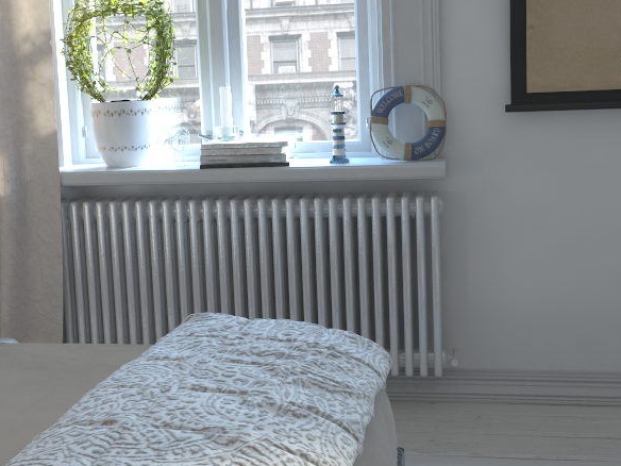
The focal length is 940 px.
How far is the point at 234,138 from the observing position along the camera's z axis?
9.52 ft

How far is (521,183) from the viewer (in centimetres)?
286

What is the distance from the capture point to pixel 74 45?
296 centimetres

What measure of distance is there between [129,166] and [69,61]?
39 centimetres

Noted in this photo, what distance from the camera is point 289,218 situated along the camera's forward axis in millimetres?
2847

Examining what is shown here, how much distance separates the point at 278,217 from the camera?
9.36 ft

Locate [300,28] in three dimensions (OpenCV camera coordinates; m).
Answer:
(-0.03, -0.66, 3.01)

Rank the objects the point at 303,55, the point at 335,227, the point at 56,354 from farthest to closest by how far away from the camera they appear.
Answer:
the point at 303,55
the point at 335,227
the point at 56,354

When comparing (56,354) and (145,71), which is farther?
(145,71)

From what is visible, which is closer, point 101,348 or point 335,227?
point 101,348

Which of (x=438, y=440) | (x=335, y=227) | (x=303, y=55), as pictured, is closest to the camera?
(x=438, y=440)

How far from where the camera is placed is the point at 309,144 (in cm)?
305

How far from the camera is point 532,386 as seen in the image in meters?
2.94

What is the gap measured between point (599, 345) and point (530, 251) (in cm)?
35

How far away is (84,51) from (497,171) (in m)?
1.41

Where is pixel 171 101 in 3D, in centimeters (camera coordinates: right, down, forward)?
(-46, -44, 312)

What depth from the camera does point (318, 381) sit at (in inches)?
53.8

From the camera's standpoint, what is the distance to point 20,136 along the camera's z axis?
2.86m

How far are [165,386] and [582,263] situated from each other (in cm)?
189

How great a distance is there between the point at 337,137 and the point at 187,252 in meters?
0.60

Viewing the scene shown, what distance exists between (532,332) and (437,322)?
0.32 meters

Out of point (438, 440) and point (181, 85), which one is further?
point (181, 85)

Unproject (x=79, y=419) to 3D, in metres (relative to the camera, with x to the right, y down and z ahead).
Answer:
(-0.29, 0.23, 1.18)
